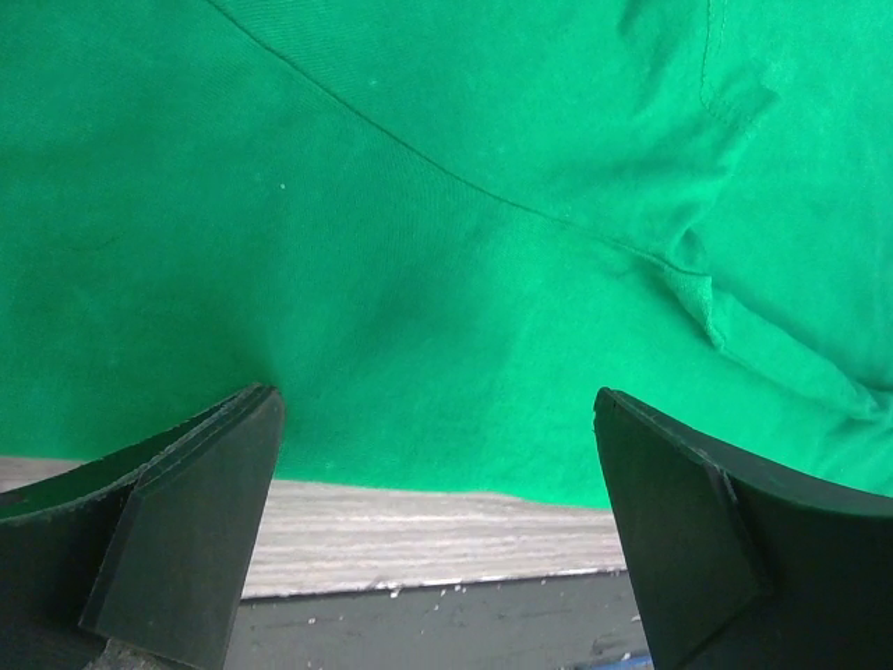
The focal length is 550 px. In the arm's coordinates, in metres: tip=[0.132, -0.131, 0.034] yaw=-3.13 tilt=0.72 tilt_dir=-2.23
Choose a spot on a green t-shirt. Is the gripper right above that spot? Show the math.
Green t-shirt: pixel (436, 217)
Spot straight below the gripper: (400, 376)
Error right in the image ≈ 0.012 m
Error up in the image ≈ 0.047 m
Image right, in the arm's axes = (cos(yaw), sin(yaw)) = (cos(-3.13), sin(-3.13)) = (-1.000, -0.012)
Image up, in the arm's axes = (-sin(yaw), cos(yaw)) = (0.012, -1.000)
Move = error right × image right + error up × image up = 0.012 × (-1.000, -0.012) + 0.047 × (0.012, -1.000) = (-0.011, -0.047) m
New position = tip + move = (0.132, -0.131) + (-0.011, -0.047) = (0.121, -0.178) m
Distance to move = √((-0.011)² + (-0.047)²) = 0.048 m
Lined up (within 0.02 m)? 0.048 ≥ 0.02, so no
